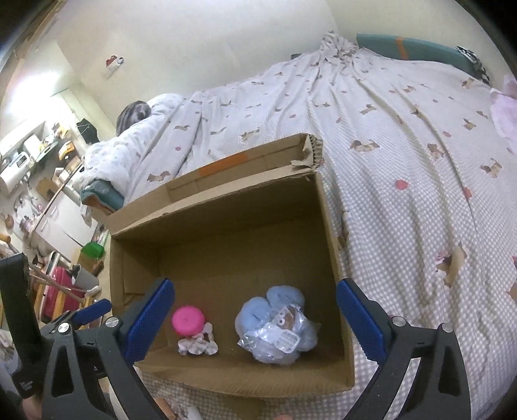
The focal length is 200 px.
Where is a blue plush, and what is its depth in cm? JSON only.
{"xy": [284, 298], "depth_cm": 20.4}
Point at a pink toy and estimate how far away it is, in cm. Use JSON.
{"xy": [188, 320], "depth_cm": 23.8}
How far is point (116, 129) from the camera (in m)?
0.785
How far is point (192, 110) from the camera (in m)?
0.826
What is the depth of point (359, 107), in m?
0.444
